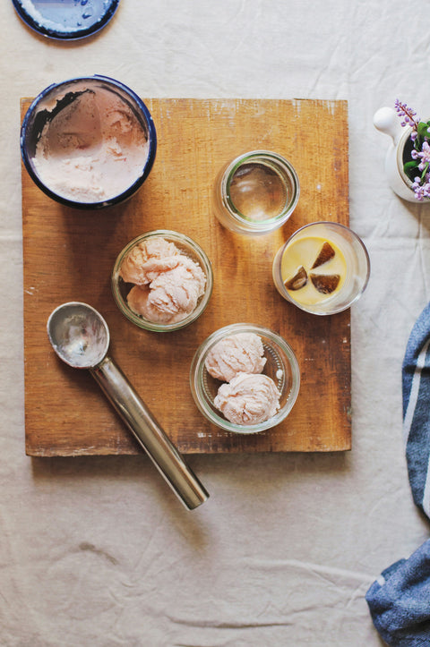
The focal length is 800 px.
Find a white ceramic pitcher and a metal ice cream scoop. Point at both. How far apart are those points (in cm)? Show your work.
White ceramic pitcher: at (395, 152), depth: about 64.7 cm
Metal ice cream scoop: at (91, 355), depth: about 61.4 cm
Difference across the image: about 29.1 cm
Depth difference = 64.7 - 61.4 = 3.3 cm
Straight-line distance = sqrt(difference across the image^2 + depth difference^2) = sqrt(29.1^2 + 3.3^2) = 29.3 cm
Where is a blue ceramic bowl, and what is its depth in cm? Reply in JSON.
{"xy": [57, 105], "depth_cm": 58.2}
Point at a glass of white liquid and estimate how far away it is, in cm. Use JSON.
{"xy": [322, 268], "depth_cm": 61.9}
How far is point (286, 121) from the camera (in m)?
0.628
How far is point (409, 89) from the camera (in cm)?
67.8
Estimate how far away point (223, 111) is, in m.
0.627
